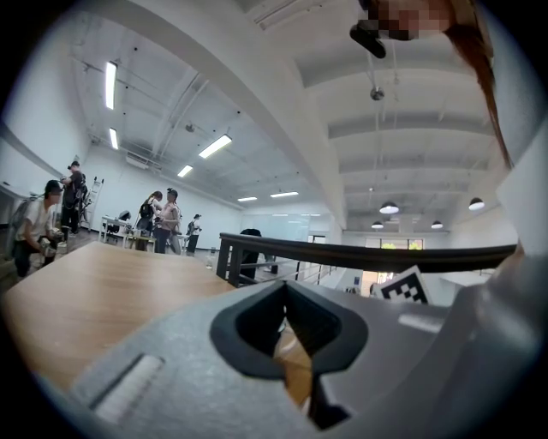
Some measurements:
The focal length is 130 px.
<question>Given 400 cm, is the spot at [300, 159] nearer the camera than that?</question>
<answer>Yes</answer>
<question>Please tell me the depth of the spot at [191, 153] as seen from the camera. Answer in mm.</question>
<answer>3480</answer>
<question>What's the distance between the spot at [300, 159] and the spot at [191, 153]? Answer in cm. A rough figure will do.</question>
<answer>385</answer>
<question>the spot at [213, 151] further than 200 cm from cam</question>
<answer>Yes</answer>
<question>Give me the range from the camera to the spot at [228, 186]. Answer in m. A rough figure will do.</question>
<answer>5.44</answer>
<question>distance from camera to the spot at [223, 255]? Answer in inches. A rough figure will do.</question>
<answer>30</answer>
